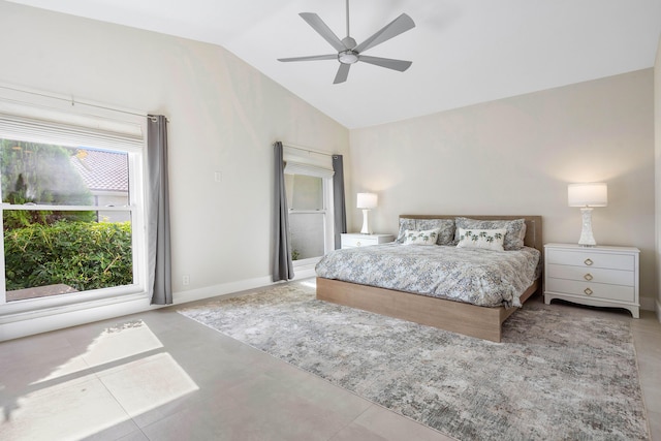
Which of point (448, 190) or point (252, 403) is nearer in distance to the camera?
point (252, 403)

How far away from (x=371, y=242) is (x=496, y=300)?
2.76 m

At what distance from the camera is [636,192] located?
3527 millimetres

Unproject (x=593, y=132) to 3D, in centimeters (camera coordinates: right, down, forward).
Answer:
(295, -98, 376)

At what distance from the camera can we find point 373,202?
5484mm

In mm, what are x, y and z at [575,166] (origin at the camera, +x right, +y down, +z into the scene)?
(2834, -620, 3875)

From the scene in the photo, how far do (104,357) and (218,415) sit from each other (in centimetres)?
132

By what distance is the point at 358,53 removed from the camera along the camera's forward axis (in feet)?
9.56

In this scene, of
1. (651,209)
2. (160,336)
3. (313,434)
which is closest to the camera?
(313,434)

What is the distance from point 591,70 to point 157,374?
4.94 meters

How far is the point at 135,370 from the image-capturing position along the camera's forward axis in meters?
2.27

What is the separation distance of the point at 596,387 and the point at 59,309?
422 cm

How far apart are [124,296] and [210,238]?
3.59 ft

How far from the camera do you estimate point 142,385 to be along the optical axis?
6.79ft

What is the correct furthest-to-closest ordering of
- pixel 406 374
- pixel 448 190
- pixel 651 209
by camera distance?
1. pixel 448 190
2. pixel 651 209
3. pixel 406 374

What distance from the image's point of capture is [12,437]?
160 centimetres

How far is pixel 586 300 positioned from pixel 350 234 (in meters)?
3.17

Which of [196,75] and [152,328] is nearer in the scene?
[152,328]

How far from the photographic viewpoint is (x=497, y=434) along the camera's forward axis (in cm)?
155

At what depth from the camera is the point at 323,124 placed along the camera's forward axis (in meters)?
5.62

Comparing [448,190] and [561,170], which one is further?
[448,190]

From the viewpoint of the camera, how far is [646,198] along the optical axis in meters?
3.48

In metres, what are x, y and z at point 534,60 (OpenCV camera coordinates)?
(2.18, -1.71, 3.58)
